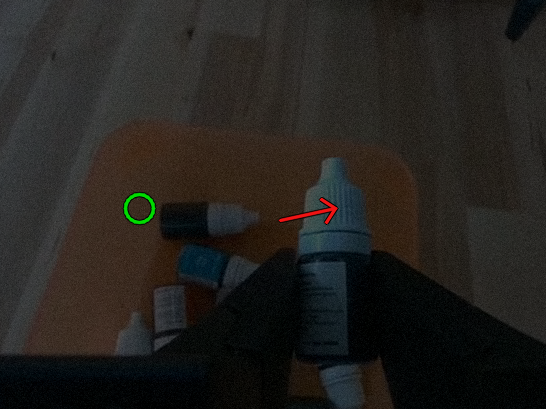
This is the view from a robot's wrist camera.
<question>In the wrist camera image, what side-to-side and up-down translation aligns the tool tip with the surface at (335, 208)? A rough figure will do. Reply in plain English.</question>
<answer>Go 2 mm left and 19 mm up.</answer>
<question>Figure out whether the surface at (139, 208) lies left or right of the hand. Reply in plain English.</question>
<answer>Left, judging by the image.</answer>
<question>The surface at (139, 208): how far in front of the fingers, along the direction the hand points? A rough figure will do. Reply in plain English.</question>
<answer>118 mm along the approach axis.</answer>
